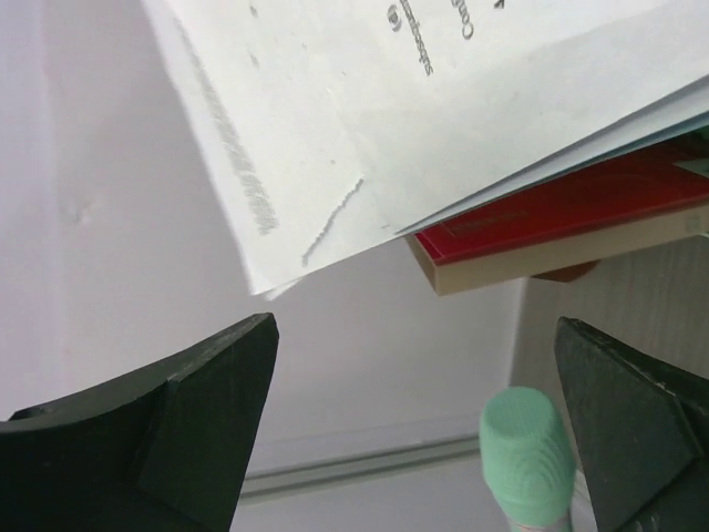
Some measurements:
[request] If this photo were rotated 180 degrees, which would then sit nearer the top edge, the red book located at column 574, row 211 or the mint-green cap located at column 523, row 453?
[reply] the mint-green cap
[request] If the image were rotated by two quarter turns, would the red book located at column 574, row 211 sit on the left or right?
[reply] left
